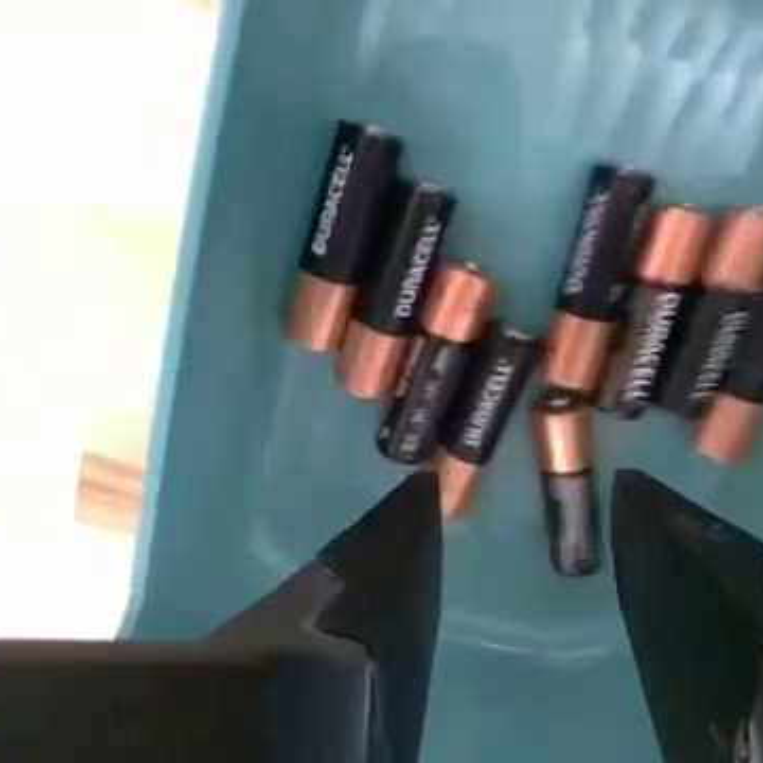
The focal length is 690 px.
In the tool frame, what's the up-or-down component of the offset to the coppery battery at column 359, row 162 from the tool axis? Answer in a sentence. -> The vertical component of the coppery battery at column 359, row 162's offset from the gripper axis, in the wrist image, is 5.0 cm up.
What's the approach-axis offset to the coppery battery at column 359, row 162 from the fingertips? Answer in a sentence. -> Along where the gripper points, the separation between its tips and the coppery battery at column 359, row 162 is 5.2 cm.
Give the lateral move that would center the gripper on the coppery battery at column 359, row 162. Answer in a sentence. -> Measured sideways from the fingers, the position of the coppery battery at column 359, row 162 is 3.0 cm left.
